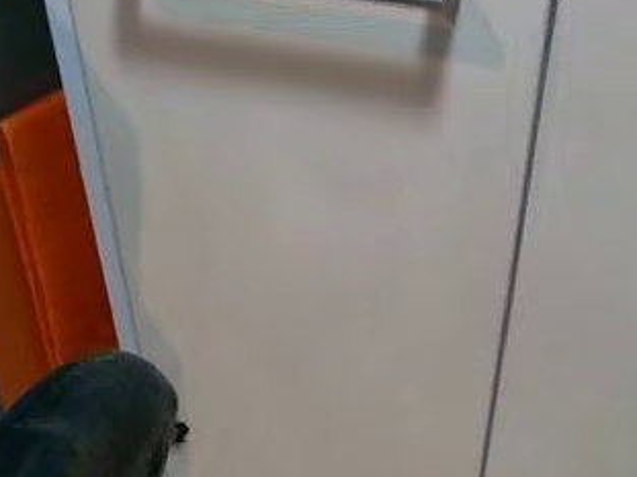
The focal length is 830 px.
**Question:** How much distance separates the camera from the cream cabinet doors near (x=332, y=246)? Tell me briefly.
**Answer:** Close to 51.3cm.

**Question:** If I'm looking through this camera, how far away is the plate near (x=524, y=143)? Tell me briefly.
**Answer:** I don't see a plate.

